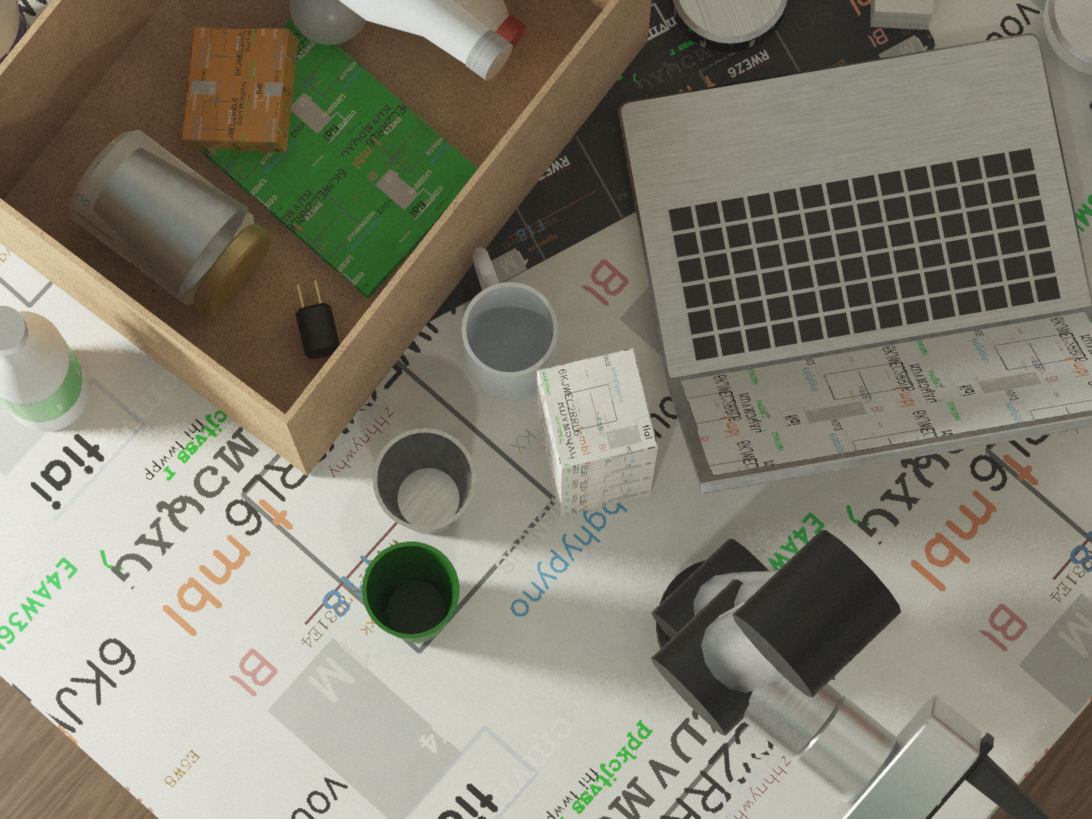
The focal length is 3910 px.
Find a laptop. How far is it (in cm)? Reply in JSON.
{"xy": [863, 261], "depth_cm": 278.2}
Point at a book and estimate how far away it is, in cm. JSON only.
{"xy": [351, 168], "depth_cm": 279.0}
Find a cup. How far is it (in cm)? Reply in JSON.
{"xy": [410, 591], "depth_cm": 275.4}
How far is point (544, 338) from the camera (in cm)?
278.5
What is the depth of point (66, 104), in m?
2.780
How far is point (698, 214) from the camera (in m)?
2.788
